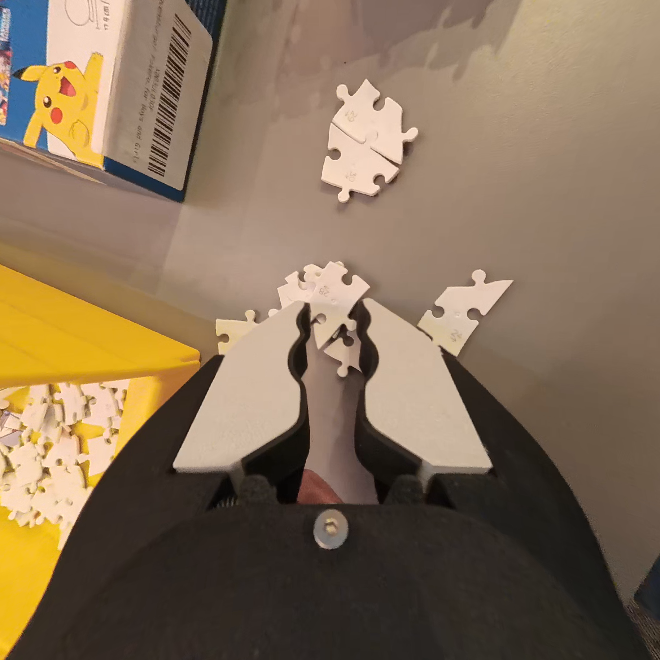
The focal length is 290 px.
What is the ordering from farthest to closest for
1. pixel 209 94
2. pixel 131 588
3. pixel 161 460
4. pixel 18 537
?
pixel 18 537
pixel 209 94
pixel 161 460
pixel 131 588

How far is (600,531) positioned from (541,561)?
13.0cm

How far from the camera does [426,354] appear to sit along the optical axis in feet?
0.304

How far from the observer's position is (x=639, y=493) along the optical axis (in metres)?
0.125

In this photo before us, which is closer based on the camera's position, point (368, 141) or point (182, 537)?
point (182, 537)

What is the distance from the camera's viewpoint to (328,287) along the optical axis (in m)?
0.148

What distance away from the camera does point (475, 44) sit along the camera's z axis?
0.405ft

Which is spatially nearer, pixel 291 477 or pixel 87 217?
pixel 291 477

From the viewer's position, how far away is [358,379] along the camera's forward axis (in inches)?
6.02

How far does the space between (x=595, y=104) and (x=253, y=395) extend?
0.172 m

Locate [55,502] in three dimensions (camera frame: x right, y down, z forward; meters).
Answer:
(-0.198, 0.124, 0.213)

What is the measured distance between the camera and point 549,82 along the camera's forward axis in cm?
11.8

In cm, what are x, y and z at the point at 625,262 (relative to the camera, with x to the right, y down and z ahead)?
(12.2, -2.8, 11.8)

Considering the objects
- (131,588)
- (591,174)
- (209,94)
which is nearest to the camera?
(131,588)

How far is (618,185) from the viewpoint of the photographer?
0.116 meters

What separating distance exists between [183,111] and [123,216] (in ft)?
0.244

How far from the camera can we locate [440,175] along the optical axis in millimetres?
133

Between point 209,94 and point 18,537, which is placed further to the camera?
point 18,537

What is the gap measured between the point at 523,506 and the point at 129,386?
14.4cm

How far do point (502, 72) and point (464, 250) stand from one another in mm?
75

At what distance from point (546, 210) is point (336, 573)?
5.91 inches

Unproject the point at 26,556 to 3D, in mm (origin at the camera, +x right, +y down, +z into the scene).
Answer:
(-213, 158, 207)

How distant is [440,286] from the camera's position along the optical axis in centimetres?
13.8
